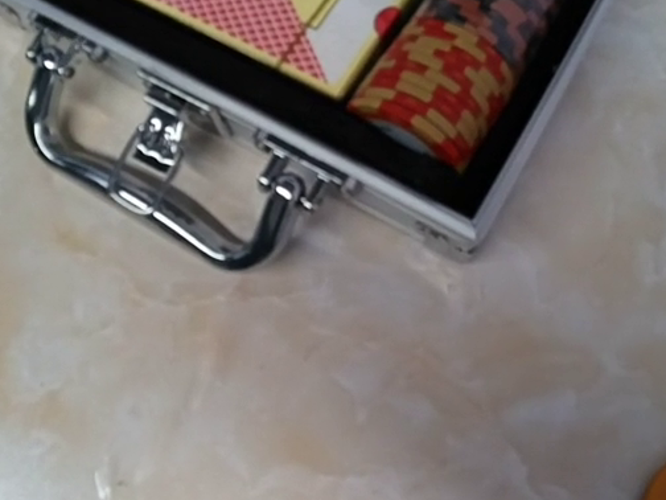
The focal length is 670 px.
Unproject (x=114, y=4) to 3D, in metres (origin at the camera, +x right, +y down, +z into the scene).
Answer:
(-0.072, -0.080, 0.210)

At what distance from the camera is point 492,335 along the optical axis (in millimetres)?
207

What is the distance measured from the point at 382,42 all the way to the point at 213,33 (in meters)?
0.05

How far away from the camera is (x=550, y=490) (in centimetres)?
19.3

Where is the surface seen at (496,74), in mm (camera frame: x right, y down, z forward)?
(46, -50, 187)

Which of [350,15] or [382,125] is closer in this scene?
[382,125]

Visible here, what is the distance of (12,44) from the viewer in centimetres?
24.4

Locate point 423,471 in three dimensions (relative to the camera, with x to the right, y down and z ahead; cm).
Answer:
(2.7, 6.7, 19.7)

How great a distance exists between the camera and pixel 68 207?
22.5 centimetres

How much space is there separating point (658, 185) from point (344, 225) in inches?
4.30

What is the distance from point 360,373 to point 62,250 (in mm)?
108

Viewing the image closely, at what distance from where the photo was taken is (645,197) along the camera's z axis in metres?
0.22

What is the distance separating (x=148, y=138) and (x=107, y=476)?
10.8 centimetres

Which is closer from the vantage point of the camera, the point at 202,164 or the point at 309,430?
the point at 309,430

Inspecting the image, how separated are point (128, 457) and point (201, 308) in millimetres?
52

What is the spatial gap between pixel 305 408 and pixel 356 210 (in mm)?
65

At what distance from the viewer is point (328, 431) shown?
202 mm

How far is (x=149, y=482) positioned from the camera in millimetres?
200

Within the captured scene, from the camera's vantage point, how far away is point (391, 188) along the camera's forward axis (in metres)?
0.19

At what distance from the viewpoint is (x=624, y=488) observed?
192mm
